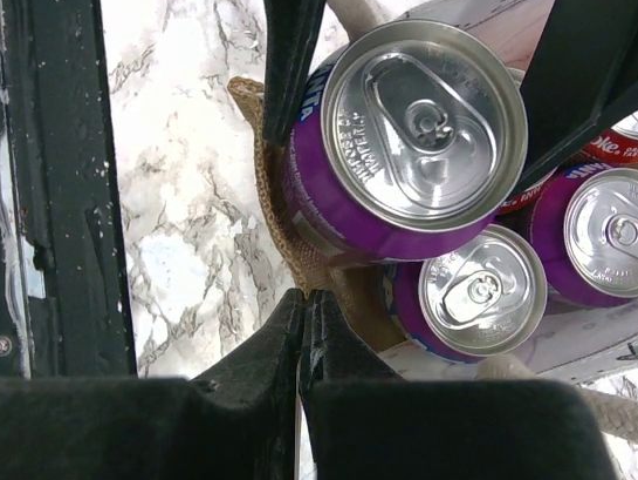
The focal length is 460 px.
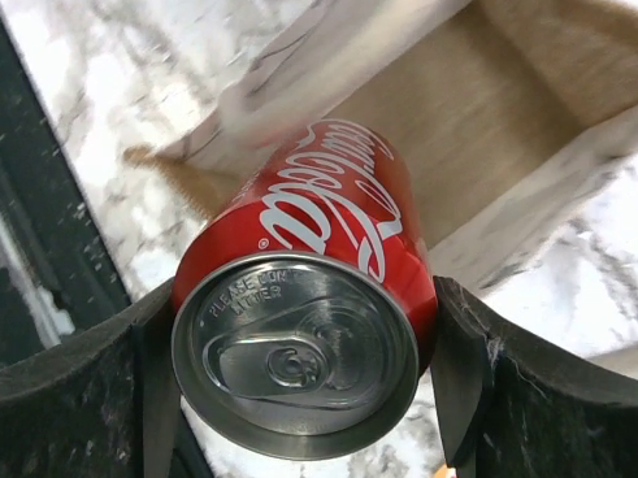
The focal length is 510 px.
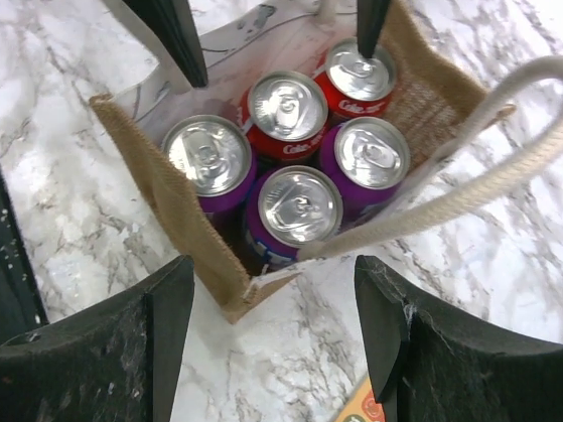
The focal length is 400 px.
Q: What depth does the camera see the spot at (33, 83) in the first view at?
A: 31cm
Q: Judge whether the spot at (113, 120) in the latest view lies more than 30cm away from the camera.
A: No
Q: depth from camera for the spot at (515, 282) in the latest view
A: 40cm
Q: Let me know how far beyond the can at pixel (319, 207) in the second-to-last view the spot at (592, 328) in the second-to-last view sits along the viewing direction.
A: 23cm
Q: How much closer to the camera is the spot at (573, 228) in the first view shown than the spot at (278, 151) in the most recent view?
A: 8cm
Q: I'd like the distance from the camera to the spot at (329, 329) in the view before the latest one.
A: 11cm
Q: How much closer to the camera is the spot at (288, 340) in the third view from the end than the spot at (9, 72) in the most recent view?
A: 26cm
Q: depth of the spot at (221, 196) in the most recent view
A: 24cm
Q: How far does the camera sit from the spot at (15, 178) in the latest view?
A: 34cm
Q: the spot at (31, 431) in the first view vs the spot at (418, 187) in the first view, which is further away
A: The spot at (418, 187) in the first view
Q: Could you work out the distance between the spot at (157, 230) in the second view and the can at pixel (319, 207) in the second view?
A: 29cm
